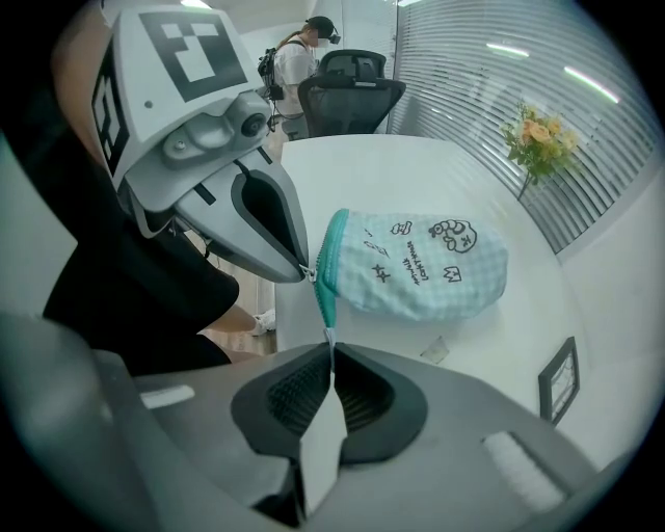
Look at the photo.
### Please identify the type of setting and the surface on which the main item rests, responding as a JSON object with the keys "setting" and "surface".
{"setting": "indoor office-like room", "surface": "white table"}

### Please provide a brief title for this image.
Grippers Handling a Teal Pouch

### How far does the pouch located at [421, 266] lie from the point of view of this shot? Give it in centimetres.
14.2 cm

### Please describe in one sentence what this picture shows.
Seen through a wide-angle lens, two grippers are at one end of a light teal checked pouch with black printed designs, which lies on a white table, while a person in a cap stands in the background beyond a black office chair.

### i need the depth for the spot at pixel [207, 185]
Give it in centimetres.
7.0 cm

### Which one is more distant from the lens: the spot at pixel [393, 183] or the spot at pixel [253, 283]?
The spot at pixel [253, 283]

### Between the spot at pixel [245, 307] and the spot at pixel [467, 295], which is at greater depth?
The spot at pixel [245, 307]

